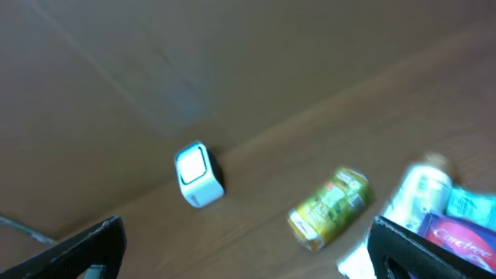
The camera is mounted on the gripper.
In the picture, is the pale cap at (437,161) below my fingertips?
no
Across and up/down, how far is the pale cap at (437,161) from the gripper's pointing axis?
right 26 centimetres, down 10 centimetres
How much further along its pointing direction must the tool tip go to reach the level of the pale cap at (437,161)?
about 22 centimetres
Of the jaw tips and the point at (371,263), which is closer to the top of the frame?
the jaw tips
